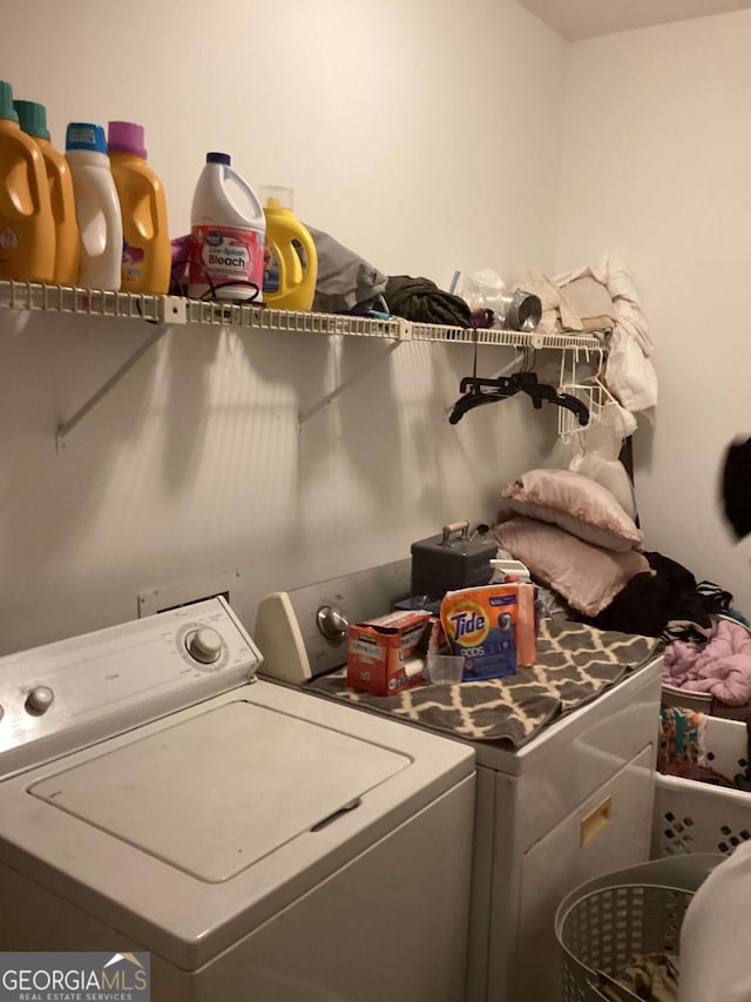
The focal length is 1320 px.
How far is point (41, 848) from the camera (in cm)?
189.8
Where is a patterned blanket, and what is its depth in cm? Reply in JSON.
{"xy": [520, 693], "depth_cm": 244.4}
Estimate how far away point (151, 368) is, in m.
2.445
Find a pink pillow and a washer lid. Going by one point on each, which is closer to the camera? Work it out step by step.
Pink pillow: at (570, 563), depth ≈ 326.1 cm
Washer lid: at (220, 785), depth ≈ 205.4 cm
Comparison: 205.4 < 326.1
Closer to the camera: washer lid
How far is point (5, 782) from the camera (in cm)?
205.5
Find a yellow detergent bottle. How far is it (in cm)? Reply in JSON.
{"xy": [55, 193], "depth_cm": 200.0}
